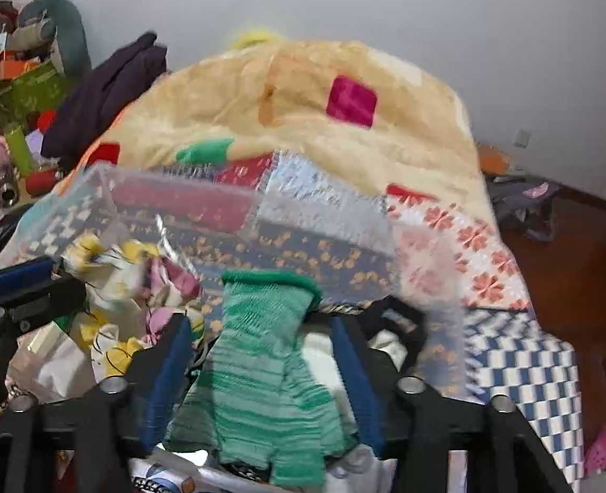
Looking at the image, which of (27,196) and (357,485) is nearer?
(357,485)

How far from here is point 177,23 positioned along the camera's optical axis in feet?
3.638

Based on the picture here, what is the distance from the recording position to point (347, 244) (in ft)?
1.070

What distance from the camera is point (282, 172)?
0.368m

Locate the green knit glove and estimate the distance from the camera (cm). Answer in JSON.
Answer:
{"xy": [263, 368], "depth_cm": 13.0}

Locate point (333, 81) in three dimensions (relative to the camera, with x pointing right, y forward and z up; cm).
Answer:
(6.0, 51.8, 28.4)

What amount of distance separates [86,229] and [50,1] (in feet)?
5.620

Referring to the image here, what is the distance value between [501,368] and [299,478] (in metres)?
0.178

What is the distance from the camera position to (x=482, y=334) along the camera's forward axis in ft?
0.739

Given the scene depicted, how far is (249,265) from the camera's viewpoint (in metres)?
0.263

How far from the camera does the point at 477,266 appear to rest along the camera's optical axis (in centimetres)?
34.5

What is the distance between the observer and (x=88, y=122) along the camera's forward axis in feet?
1.867

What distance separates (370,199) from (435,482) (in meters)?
0.393

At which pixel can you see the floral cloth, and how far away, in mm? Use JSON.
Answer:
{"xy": [120, 272], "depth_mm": 135}

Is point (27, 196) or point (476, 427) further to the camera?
point (27, 196)

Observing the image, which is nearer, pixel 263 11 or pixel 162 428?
pixel 162 428

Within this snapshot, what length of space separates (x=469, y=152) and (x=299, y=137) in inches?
13.06

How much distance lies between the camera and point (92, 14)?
103.1 centimetres

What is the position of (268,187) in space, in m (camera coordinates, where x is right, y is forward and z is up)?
(-0.037, 0.348, 0.063)
